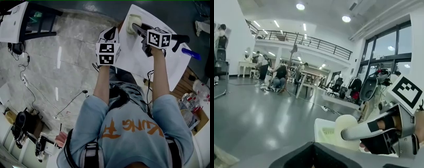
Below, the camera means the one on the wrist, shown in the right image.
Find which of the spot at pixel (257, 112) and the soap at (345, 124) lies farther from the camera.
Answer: the spot at pixel (257, 112)
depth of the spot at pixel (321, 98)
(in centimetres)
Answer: 333.6 centimetres
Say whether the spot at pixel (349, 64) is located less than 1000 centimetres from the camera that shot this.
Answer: yep
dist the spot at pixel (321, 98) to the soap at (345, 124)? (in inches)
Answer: 126.4 inches
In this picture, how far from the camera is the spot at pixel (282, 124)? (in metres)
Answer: 0.871 metres
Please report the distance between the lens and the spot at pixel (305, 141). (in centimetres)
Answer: 71.0 centimetres
